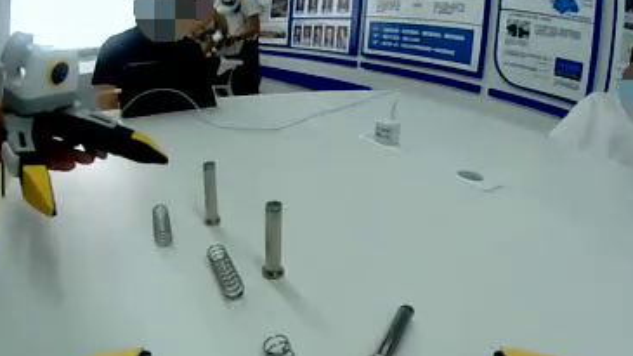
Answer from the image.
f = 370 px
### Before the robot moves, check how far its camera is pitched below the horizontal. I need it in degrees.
22 degrees

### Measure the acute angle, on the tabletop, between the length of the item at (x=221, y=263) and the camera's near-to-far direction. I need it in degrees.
33 degrees

